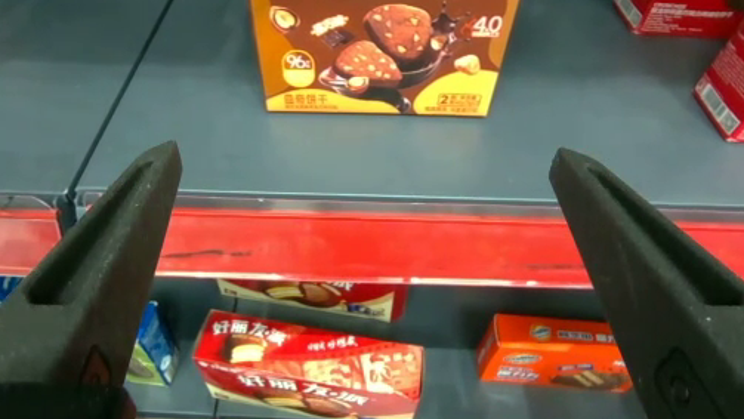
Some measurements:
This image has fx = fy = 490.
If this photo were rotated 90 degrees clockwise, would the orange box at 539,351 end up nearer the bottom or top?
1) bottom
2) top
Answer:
1
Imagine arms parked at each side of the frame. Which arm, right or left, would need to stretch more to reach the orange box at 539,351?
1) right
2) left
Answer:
2
